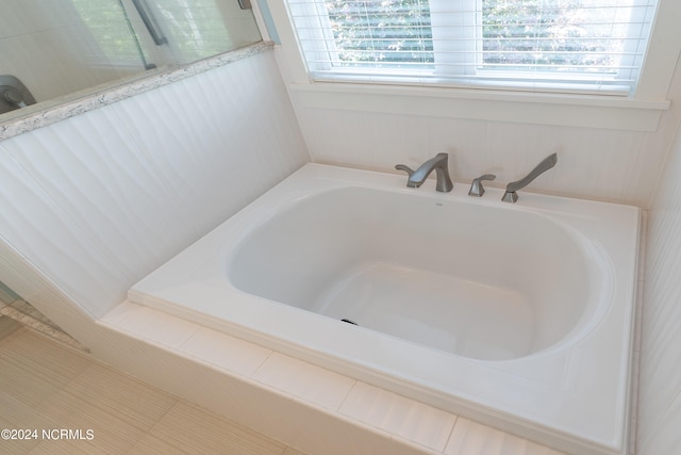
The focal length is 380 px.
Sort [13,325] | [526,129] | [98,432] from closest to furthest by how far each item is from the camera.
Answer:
1. [526,129]
2. [98,432]
3. [13,325]

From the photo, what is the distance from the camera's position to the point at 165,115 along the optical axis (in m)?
1.27

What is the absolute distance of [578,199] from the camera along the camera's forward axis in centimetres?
120

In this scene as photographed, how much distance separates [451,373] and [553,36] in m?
0.92

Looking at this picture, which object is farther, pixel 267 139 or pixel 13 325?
pixel 13 325

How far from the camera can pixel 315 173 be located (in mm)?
1663

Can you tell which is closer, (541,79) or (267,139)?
(541,79)

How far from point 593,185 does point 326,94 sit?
3.17ft

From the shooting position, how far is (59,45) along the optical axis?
1314 millimetres

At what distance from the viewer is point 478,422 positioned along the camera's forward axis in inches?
29.5

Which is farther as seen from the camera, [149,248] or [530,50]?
[149,248]

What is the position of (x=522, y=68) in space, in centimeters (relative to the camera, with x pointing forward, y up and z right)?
(112, 47, 54)

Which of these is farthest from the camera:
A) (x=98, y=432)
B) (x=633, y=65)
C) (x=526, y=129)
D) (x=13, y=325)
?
(x=13, y=325)

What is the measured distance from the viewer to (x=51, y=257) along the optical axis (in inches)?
42.8

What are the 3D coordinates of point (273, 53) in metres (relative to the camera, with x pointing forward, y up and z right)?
(1.51, 0.69, -0.26)

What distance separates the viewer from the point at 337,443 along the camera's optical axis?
3.03 feet

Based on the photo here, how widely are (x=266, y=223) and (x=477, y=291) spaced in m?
0.84

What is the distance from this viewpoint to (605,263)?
984mm

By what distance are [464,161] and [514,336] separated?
0.61 metres

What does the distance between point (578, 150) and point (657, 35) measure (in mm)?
329

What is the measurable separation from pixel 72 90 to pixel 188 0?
0.53m

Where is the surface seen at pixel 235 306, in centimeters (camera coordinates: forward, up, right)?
(107, -22, -30)

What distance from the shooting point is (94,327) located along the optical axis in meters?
1.26
